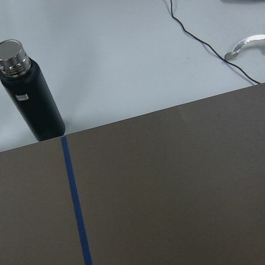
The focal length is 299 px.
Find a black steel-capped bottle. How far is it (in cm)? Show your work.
Location: (29, 93)
Edge pixels: (11, 98), (46, 81)
Span in the image = sqrt((46 - 11)^2 + (98 - 81)^2) = 39 px
True span: about 6.0 cm
Distance from the camera = focal length * true span / span in the image = 299 * 6.0 / 39 = 46.0 cm
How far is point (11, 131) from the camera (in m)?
0.576
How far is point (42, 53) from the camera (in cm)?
67.3
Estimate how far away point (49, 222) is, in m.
0.424
